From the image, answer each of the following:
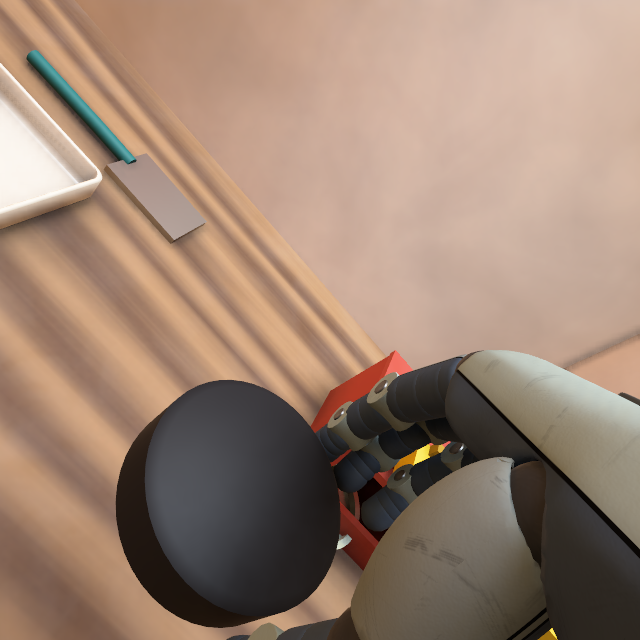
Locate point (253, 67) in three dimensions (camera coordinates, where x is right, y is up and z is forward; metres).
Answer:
(-0.214, 0.812, 1.578)

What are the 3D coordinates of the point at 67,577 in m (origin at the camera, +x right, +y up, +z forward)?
(-0.127, -0.130, 0.247)

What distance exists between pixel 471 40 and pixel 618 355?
1038 mm

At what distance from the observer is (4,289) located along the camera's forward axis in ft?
0.981

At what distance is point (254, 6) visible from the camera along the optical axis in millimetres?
1493

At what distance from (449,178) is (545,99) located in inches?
12.87

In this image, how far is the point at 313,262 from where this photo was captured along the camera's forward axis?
1.836 m

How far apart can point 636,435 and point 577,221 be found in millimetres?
1604

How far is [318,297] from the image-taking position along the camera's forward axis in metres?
0.535

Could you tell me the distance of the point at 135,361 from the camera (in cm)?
33.7

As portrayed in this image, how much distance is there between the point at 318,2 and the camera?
4.686 ft

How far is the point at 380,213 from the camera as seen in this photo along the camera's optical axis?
65.32 inches

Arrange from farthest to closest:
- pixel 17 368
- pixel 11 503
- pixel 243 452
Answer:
pixel 17 368
pixel 11 503
pixel 243 452

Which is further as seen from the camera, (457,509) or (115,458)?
(115,458)

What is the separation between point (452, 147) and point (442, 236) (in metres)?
0.282

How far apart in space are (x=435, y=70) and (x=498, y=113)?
218 mm

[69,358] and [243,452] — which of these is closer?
[243,452]

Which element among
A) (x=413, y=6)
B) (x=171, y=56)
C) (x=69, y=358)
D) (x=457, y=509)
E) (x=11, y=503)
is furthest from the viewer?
(x=171, y=56)

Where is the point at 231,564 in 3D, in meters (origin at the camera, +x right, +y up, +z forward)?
(-0.022, -0.060, 0.121)

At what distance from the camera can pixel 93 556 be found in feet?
0.852

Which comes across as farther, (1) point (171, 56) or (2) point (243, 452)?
(1) point (171, 56)

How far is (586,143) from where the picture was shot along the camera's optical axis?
1.363m

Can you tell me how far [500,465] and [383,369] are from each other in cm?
33.1
